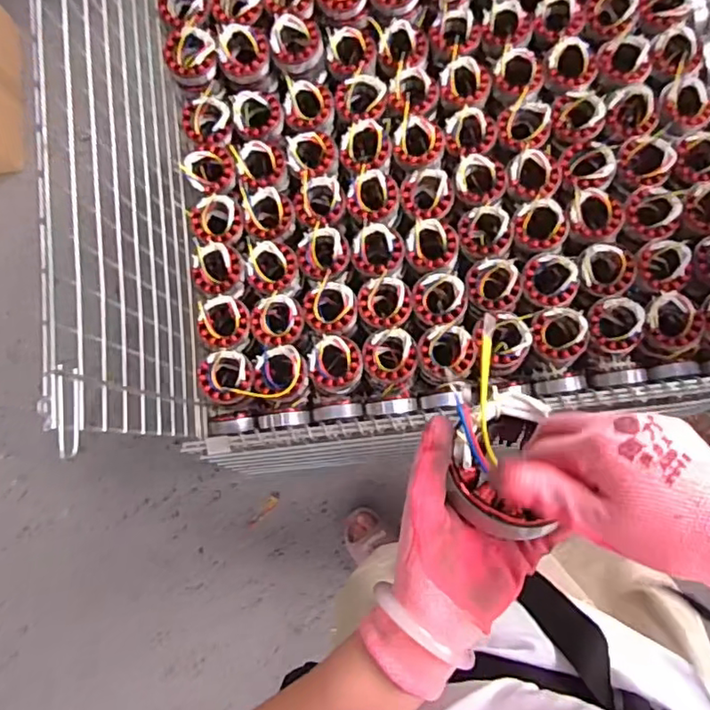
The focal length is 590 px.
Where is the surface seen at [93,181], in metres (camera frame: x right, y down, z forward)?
(-0.295, -0.195, 0.663)

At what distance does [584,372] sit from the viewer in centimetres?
99.3

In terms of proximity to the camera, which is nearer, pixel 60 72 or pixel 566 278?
pixel 60 72

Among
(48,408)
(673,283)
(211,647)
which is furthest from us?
(211,647)

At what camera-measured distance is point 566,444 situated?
12.77 inches

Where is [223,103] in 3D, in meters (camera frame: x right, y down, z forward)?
(-0.226, -0.432, 1.021)

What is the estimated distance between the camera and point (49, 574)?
1.314m

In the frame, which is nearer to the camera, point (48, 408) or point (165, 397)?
point (48, 408)

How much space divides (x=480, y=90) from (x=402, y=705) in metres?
0.952

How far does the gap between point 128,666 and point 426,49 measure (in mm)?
1386

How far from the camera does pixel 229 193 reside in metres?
1.008

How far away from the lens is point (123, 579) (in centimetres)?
130.3

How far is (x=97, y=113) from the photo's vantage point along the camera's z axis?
69.9 cm

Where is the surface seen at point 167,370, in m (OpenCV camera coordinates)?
(-0.260, 0.022, 0.815)

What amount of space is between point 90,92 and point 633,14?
0.872 m

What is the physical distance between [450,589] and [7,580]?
135.6 cm

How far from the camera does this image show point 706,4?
103.5 centimetres

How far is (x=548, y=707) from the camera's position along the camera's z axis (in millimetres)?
357

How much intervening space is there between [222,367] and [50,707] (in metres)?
0.924

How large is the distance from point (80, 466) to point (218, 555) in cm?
37.1

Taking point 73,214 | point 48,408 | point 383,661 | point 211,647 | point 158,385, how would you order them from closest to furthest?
point 383,661 → point 48,408 → point 73,214 → point 158,385 → point 211,647

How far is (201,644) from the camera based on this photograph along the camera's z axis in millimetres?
1292

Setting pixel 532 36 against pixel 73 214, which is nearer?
pixel 73 214
